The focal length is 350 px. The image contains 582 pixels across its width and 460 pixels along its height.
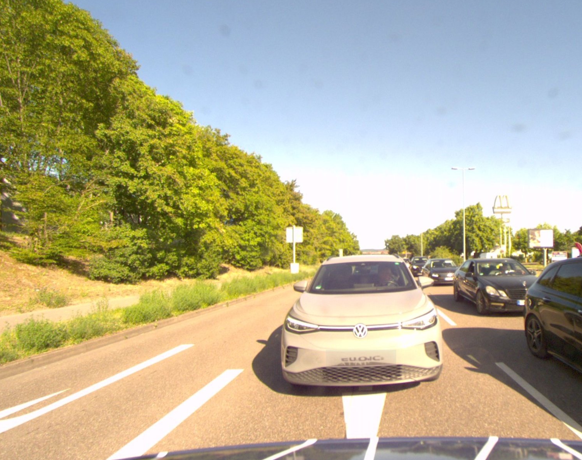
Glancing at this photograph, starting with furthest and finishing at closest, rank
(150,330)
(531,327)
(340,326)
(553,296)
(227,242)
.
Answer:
(227,242) > (150,330) > (531,327) > (553,296) > (340,326)

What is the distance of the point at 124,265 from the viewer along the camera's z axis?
16.8 metres

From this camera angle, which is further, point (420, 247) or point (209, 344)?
point (420, 247)

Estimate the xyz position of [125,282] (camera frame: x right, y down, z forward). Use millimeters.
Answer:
(-6717, 2323, 17116)

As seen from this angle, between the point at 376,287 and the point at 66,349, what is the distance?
598 centimetres

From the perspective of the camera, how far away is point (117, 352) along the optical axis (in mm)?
7920

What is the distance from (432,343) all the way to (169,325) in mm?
8104

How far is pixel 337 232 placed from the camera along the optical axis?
252 feet

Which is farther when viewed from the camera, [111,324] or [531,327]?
[111,324]

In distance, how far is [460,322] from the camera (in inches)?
311

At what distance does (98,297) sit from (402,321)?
1353 centimetres

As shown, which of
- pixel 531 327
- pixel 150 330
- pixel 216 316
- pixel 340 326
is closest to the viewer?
pixel 340 326

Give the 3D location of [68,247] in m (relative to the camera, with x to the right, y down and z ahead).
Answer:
(-7.87, 0.74, 15.48)

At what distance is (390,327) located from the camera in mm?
3566

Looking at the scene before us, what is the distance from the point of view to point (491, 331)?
6.69m

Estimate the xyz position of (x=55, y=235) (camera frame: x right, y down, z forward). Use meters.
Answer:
(-8.90, 0.33, 16.66)

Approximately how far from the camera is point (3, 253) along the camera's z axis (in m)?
15.6

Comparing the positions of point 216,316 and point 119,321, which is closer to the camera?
point 119,321

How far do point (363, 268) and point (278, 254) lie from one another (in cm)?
3235

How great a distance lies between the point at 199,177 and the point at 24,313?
9.06 metres

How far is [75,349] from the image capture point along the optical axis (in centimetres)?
754

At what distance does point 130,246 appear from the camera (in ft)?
55.0

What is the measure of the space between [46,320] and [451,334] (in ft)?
34.1
